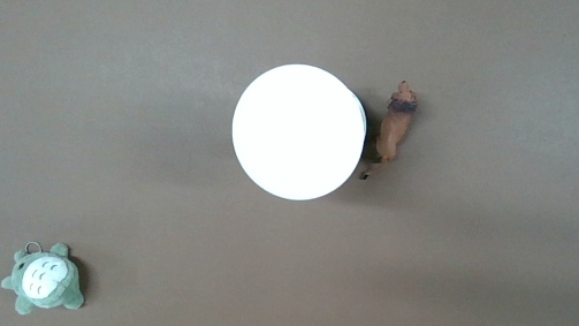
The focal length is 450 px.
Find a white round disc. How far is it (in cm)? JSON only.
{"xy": [298, 120], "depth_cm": 38.2}
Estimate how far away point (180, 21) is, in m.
0.589
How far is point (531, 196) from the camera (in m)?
0.600
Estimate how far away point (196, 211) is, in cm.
63.7
